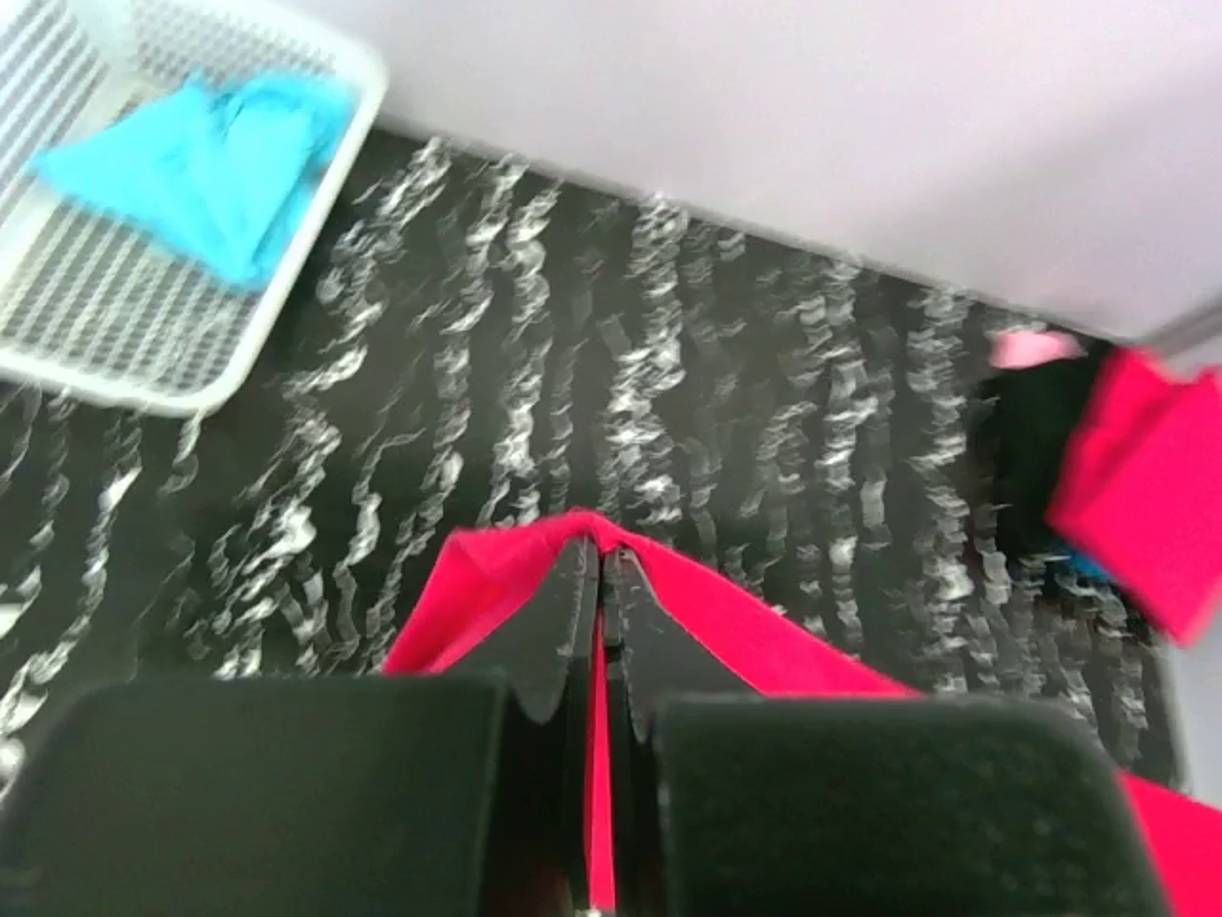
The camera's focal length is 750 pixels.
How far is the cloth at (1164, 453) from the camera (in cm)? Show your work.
Real size ≈ 20.4 cm
Edges: (1123, 584), (1187, 382)
Size in the image = √((1187 - 1123)² + (584 - 382)²) = 212 px
Distance from the camera = focal length · real size / size in the image = 750 · 20.4 / 212 = 72.2 cm
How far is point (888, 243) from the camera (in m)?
0.809
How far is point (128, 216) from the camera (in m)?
0.587
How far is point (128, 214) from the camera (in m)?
0.585
